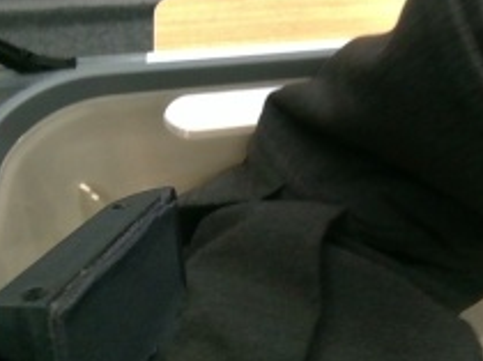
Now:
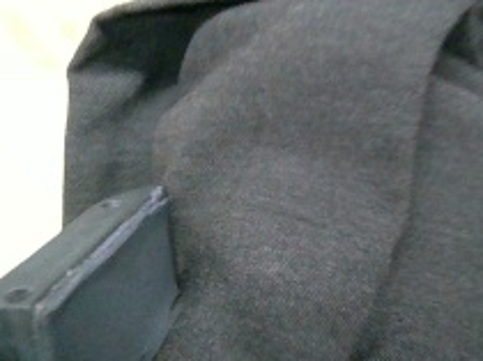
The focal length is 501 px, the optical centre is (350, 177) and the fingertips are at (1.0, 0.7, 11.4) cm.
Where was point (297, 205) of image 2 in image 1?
[264, 308]
